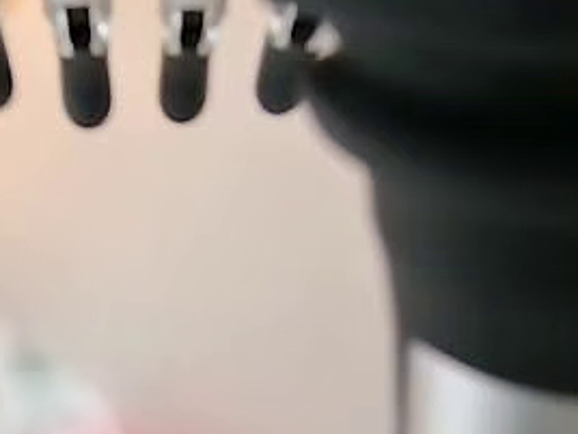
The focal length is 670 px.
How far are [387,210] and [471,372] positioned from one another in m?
0.02

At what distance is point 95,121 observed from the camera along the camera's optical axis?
0.19 m

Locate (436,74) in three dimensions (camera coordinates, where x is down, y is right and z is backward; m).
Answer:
(-0.011, 0.011, -0.057)

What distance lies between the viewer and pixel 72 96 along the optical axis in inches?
7.13

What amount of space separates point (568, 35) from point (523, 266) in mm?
18

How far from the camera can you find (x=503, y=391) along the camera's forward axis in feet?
0.22

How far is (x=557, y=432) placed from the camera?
2.64 inches

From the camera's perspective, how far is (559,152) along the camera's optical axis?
5.5 cm

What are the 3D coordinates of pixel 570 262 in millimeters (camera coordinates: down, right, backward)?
(4, 22, -59)

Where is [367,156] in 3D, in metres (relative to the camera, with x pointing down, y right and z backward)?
(-0.005, 0.007, -0.063)

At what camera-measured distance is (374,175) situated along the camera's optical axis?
2.52 inches

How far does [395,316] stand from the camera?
0.07 meters

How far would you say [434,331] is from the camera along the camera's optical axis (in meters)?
0.07

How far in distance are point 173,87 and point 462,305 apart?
12.9 centimetres

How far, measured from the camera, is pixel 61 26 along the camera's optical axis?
0.528ft
